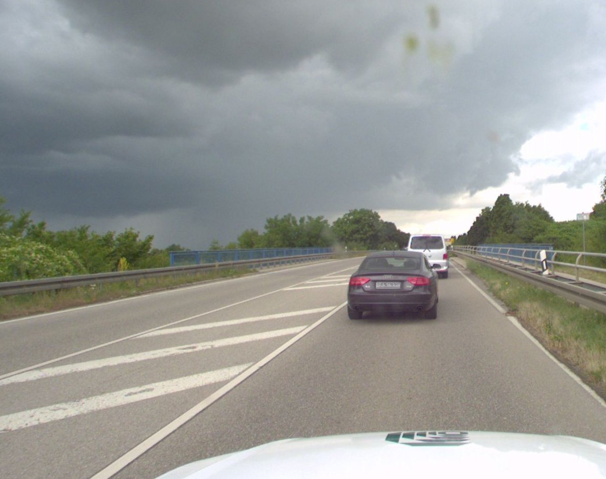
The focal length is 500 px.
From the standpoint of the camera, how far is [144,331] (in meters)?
9.97

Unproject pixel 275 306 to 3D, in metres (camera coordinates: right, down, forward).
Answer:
(-0.55, 1.66, 13.19)

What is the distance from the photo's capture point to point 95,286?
18412 mm

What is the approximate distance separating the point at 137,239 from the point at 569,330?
22.1 meters

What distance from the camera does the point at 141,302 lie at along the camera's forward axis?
15717 millimetres

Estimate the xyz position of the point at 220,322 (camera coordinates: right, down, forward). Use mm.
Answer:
(-1498, 1641, 10797)

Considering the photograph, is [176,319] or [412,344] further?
[176,319]

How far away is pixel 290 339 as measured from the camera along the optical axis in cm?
844

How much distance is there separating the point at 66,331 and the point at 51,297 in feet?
17.2

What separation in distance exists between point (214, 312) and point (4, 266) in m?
7.51

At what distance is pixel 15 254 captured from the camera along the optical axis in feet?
56.6

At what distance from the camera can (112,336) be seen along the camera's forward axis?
9.67 m

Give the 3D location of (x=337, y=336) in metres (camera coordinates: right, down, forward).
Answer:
(0.65, 1.60, 8.55)

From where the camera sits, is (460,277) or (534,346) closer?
(534,346)

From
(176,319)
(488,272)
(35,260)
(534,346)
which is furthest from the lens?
(488,272)

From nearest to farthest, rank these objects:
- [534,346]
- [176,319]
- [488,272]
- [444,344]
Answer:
1. [534,346]
2. [444,344]
3. [176,319]
4. [488,272]

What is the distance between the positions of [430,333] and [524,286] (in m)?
6.20

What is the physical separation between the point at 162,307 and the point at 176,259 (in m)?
10.4

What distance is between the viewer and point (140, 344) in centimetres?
866

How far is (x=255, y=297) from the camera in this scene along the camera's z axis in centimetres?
1561

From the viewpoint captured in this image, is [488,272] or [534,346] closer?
[534,346]

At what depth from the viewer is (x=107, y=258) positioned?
80.1 feet

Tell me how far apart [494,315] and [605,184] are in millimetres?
13942
